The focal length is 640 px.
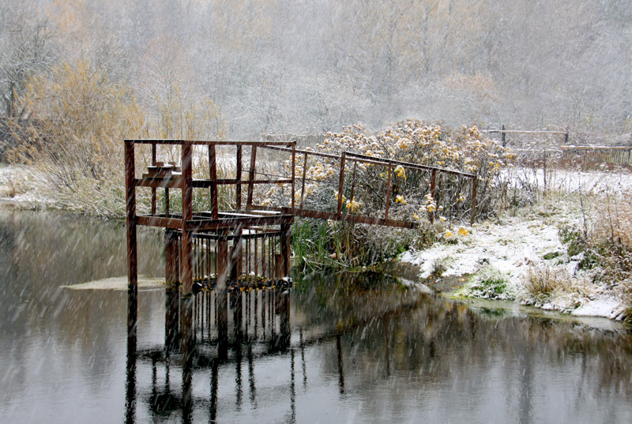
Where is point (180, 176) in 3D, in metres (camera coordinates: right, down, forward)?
(-2.01, -0.53, 9.46)

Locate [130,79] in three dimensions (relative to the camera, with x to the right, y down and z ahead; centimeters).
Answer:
(-1333, -955, 4578)

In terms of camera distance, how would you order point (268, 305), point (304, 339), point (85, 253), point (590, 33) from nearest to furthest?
1. point (304, 339)
2. point (268, 305)
3. point (85, 253)
4. point (590, 33)

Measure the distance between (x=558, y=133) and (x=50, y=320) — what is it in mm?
23532

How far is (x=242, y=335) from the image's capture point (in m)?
8.36

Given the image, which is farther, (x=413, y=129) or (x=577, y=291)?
(x=413, y=129)

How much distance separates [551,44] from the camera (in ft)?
156

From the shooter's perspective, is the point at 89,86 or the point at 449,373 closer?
the point at 449,373

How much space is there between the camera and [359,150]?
13672 mm

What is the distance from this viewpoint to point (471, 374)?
684cm

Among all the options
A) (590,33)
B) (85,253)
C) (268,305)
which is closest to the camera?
(268,305)

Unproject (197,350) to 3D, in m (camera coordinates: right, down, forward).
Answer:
(-1.42, 1.66, 7.66)

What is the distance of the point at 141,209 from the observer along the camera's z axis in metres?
18.4

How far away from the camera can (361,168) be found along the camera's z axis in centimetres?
1326

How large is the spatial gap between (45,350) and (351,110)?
107ft

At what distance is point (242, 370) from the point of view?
7020mm

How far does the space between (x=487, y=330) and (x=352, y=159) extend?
175 inches

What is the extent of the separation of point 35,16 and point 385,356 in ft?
139

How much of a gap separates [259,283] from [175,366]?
378cm

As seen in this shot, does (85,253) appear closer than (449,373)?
No

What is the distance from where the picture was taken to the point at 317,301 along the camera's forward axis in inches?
403

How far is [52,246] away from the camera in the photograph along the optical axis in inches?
600

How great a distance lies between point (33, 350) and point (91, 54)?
42.9 metres
